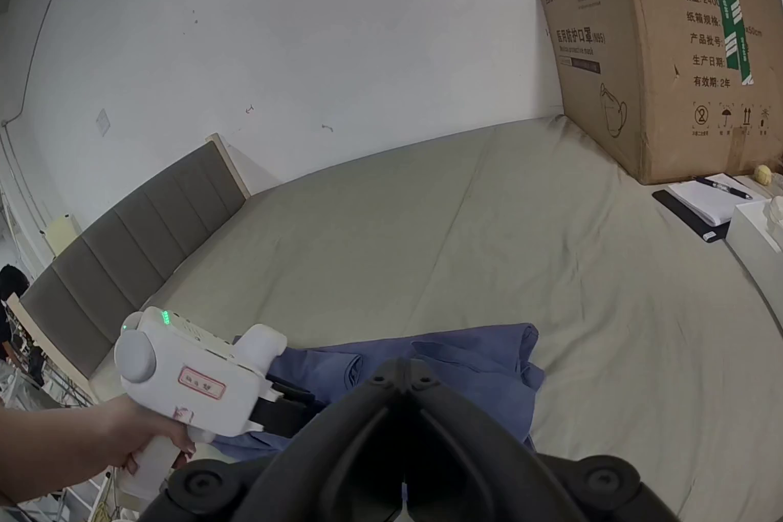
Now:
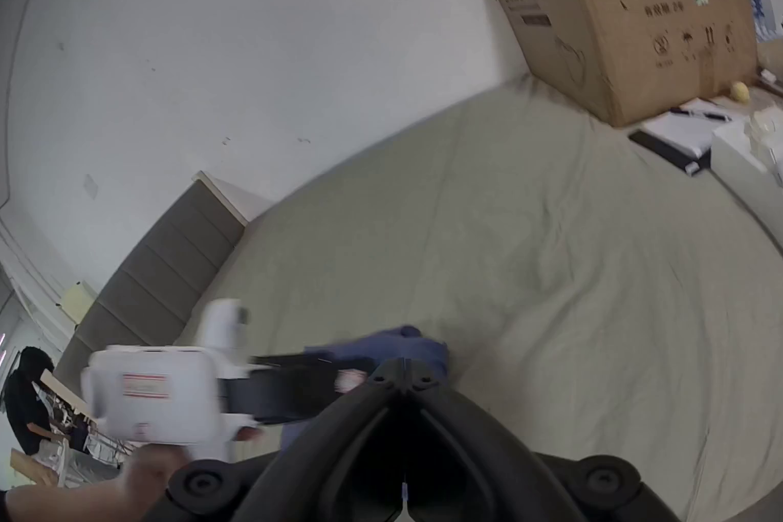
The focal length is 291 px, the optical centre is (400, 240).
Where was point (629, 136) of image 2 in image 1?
[653, 194]
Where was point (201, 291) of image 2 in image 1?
[189, 252]
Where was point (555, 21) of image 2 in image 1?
[605, 70]
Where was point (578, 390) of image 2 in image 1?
[576, 426]
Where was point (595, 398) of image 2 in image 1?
[592, 437]
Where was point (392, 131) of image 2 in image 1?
[417, 140]
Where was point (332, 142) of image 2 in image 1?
[355, 136]
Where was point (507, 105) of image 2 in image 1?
[537, 140]
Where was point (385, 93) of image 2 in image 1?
[419, 101]
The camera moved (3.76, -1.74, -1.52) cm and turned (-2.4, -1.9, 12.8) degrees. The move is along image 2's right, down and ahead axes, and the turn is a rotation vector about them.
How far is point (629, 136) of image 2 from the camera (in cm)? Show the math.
In image 1: (653, 194)
Lens distortion: too large to triangulate
Estimated depth ≈ 40.4 cm
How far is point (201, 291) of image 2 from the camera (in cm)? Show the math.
In image 1: (189, 252)
Lens distortion: too large to triangulate
Estimated depth ≈ 104.5 cm
